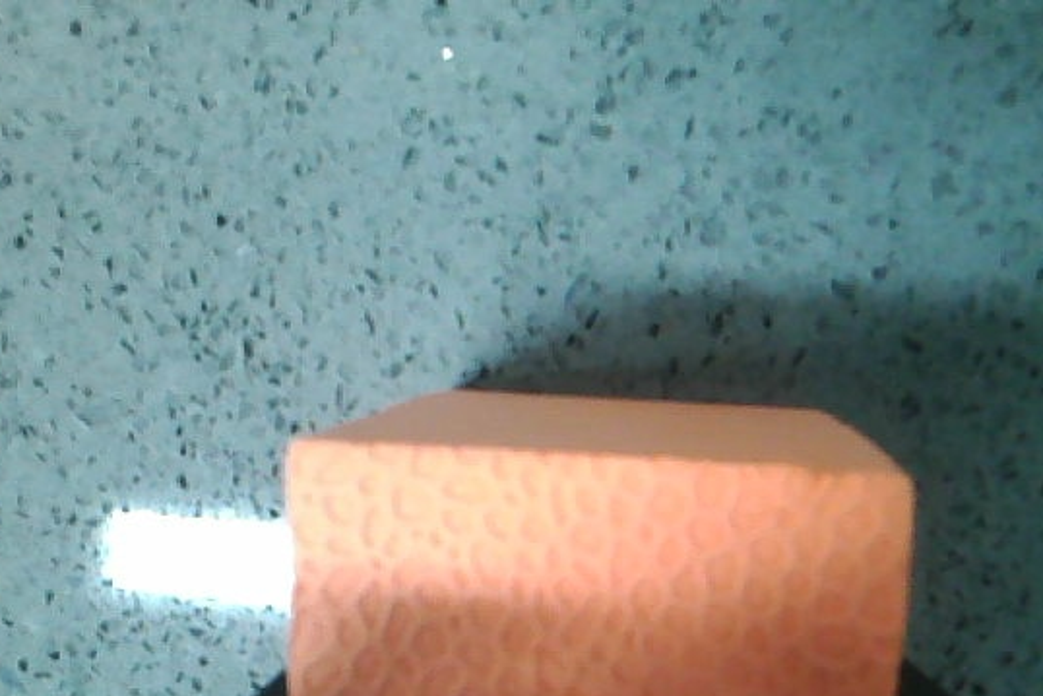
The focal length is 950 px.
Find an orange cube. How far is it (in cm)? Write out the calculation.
Position in the image: (598, 644)
Edges: (291, 661), (900, 661)
Size in the image = 900 - 291 = 609 px
Actual size ≈ 5.8 cm
Depth = focal length × actual size / size in the image = 950 × 5.8 / 609 = 9.0 cm
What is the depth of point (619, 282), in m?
0.148
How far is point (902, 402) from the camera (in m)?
0.145
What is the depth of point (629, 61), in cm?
14.5
